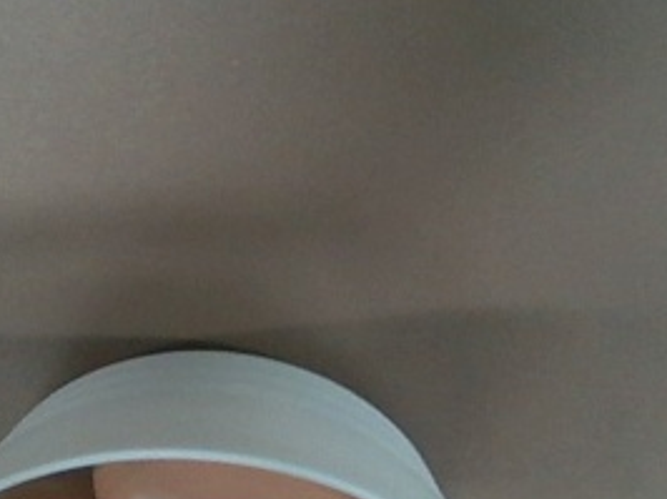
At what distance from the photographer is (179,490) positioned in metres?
0.159

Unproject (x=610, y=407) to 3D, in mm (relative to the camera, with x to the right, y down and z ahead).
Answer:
(57, 33, 201)

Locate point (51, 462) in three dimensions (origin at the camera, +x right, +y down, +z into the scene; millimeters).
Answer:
(-45, 34, 149)

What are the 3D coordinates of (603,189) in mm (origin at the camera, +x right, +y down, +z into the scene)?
(48, -10, 178)

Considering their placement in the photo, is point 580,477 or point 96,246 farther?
point 580,477

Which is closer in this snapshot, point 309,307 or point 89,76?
point 89,76

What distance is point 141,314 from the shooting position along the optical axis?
188mm

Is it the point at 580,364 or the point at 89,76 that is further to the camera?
the point at 580,364

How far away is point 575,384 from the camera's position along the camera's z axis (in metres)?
0.198

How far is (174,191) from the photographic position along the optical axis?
176 millimetres

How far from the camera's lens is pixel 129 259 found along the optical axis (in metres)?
0.182

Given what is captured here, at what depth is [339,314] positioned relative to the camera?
0.620 ft

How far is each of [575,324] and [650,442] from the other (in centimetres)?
3.6

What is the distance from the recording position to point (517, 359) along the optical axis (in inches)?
7.67

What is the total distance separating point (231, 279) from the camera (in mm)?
185

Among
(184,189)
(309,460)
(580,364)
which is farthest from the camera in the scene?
(580,364)

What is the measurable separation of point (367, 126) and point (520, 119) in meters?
0.026

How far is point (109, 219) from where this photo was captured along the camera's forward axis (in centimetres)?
17.8

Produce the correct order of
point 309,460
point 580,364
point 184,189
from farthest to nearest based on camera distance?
point 580,364 → point 184,189 → point 309,460

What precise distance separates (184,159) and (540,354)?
8.0 centimetres

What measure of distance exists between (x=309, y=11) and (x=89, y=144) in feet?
0.147

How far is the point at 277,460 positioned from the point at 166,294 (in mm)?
51

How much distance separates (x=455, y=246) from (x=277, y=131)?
40 mm
